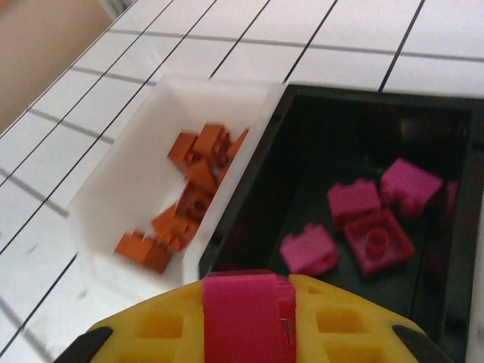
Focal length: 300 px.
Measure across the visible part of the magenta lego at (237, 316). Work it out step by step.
Actual span ≈ 2.1 cm
Edge pixels: (204, 316), (295, 316)
Apparent span = 295 - 204 = 91 px
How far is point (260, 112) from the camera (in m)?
0.207
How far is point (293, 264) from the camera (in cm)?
19.2
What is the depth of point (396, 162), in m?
0.205
